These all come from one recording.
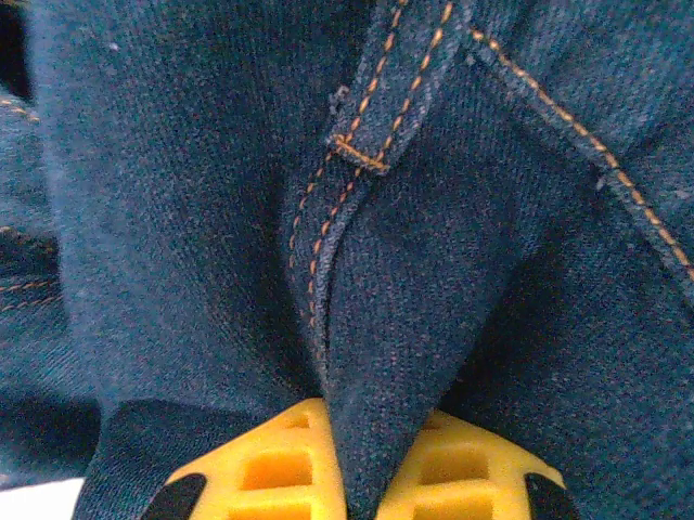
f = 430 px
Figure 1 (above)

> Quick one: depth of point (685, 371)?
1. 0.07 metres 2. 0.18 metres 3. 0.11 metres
1.
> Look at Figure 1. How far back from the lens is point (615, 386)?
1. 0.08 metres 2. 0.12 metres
1.
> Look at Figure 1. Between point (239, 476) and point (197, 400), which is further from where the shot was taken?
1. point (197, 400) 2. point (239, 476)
1.
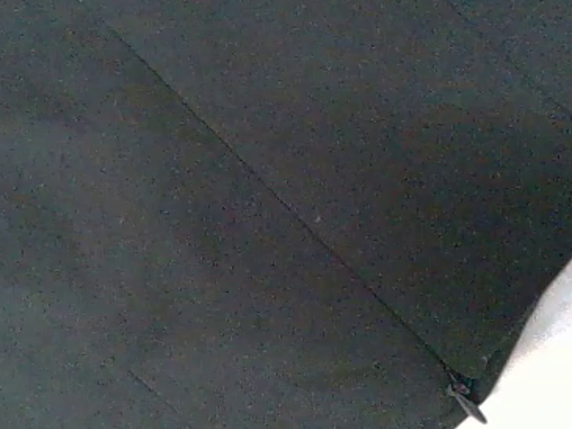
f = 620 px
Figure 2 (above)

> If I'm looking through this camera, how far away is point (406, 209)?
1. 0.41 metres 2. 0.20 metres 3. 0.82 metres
2.
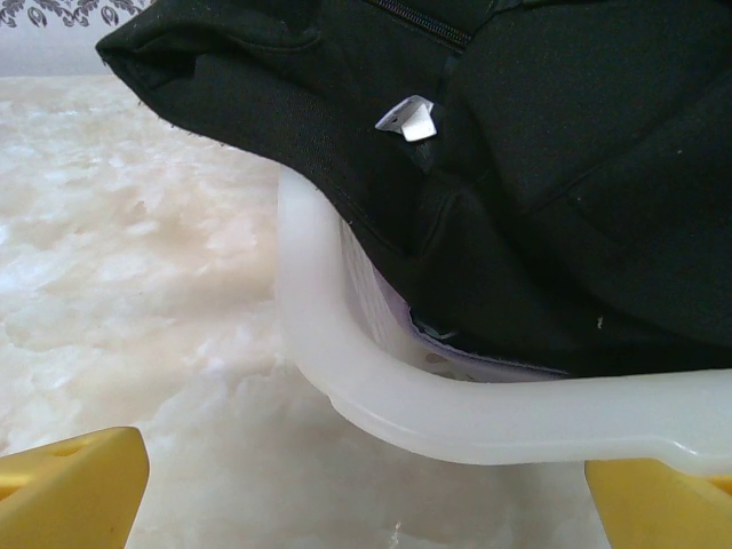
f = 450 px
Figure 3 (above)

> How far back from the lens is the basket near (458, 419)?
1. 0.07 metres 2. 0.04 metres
1.
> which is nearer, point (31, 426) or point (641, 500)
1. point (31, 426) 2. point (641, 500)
2.
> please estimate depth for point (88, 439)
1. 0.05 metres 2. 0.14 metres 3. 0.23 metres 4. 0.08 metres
4.
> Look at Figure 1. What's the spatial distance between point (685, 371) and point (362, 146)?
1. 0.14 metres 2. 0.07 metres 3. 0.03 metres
2.
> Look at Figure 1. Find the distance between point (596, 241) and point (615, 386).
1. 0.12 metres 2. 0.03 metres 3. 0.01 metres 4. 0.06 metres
2.
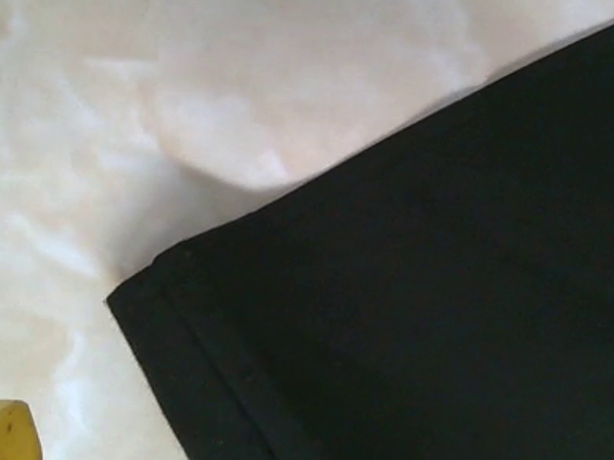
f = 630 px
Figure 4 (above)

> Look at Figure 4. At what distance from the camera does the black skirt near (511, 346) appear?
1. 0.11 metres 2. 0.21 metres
2.
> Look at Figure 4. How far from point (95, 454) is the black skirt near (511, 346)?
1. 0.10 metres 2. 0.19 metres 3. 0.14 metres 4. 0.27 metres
3.
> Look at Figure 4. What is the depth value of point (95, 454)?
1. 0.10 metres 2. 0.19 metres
2.
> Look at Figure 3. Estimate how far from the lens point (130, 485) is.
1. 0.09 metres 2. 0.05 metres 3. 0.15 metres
1.
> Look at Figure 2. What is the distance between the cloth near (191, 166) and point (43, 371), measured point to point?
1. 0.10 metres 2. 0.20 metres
1.
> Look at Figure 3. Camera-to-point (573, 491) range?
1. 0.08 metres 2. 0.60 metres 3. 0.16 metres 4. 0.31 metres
3.
